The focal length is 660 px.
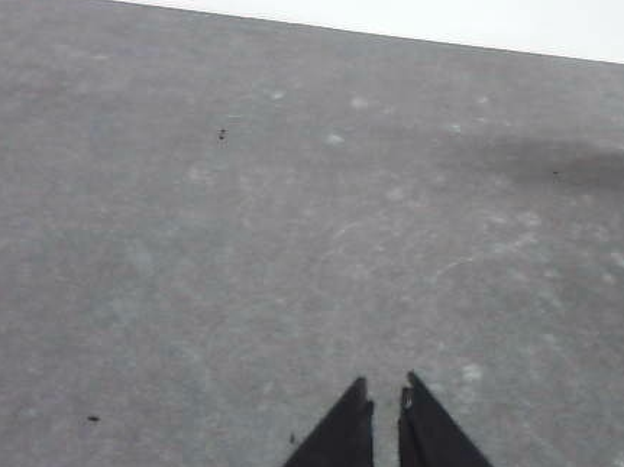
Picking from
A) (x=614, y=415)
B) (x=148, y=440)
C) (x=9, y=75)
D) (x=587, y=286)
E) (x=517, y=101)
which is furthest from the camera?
(x=517, y=101)

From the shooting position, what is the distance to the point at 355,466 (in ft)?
0.302

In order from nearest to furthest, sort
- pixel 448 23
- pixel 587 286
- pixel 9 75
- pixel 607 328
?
pixel 607 328, pixel 587 286, pixel 9 75, pixel 448 23

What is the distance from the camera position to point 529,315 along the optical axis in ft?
1.054

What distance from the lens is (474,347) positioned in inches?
11.80

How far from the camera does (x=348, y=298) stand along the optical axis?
1.061 ft

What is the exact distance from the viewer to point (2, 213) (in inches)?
14.32

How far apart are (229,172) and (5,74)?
0.701 ft

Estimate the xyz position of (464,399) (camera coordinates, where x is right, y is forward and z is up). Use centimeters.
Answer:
(6.4, 27.1, -7.0)

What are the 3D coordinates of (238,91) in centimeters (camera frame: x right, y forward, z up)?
(-5.8, 53.2, 11.2)

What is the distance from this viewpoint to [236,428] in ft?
0.833

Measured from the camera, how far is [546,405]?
0.891 feet

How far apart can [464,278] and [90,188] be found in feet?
0.711

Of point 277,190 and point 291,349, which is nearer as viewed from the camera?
point 291,349

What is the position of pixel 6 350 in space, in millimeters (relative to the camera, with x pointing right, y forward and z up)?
(-122, 281, -47)

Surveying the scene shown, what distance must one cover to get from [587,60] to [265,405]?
1.971 ft

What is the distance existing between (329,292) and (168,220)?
4.05 inches

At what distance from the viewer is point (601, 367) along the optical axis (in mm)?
293

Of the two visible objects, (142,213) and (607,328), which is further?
(142,213)

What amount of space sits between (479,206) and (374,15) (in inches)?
13.76

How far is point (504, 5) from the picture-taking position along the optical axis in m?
0.673

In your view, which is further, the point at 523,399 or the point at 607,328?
the point at 607,328

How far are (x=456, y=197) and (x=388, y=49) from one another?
0.963 ft
